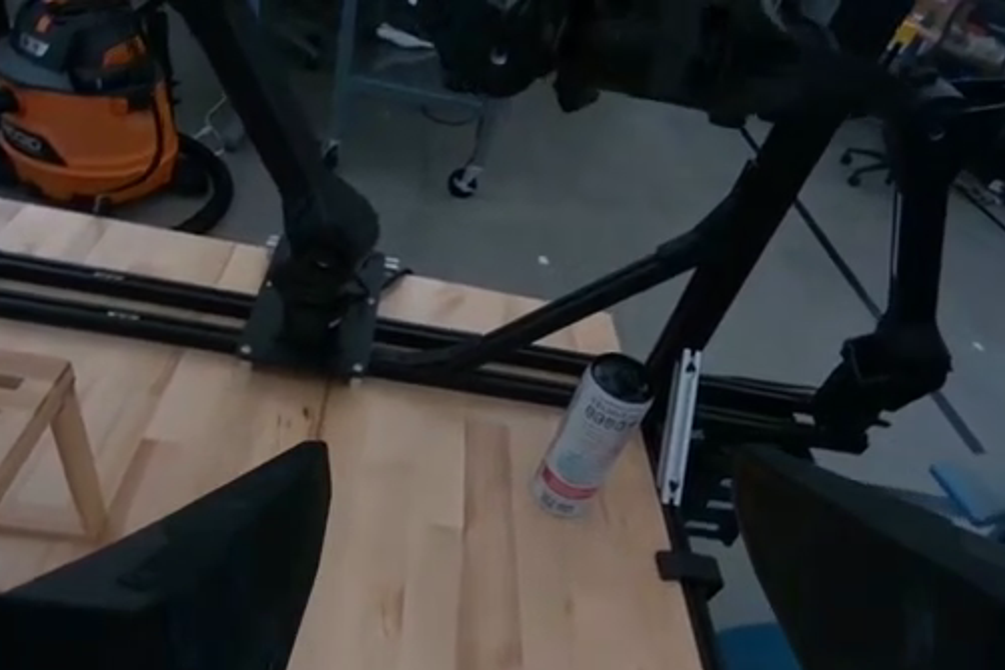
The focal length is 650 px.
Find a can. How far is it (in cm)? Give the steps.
Position in the image: (609, 409)
Endpoints: (562, 421), (621, 450)
Size in the image = √((621 − 562)² + (450 − 421)²) = 66 px
Physical size ≈ 5.3 cm
Distance from the camera = focal length × physical size ÷ size in the image = 650 × 5.3 ÷ 66 = 52.2 cm
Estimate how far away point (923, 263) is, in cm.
60.7
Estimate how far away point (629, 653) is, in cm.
51.3
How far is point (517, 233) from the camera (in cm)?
267.8
